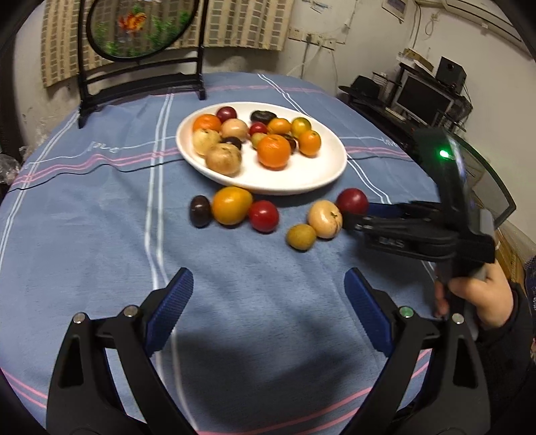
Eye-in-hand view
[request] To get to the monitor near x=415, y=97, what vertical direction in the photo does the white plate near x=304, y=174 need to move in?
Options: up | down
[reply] up
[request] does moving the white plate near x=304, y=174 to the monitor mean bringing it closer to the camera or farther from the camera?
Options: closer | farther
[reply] farther
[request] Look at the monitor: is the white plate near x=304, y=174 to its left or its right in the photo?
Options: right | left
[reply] left
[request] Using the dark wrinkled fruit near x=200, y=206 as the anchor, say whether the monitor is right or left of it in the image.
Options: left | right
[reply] right
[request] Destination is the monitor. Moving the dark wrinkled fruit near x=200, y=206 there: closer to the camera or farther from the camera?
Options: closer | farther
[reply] farther
